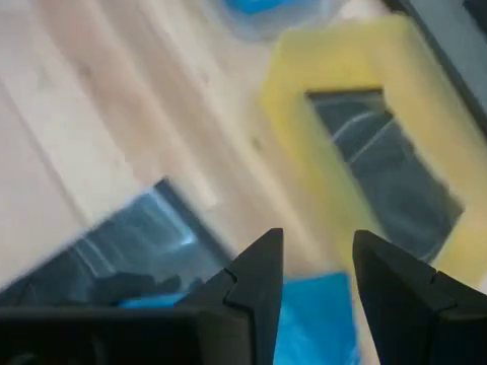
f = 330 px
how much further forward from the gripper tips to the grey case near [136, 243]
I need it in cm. 10.6 centimeters.
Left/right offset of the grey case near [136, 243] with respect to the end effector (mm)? 118 millimeters to the left.
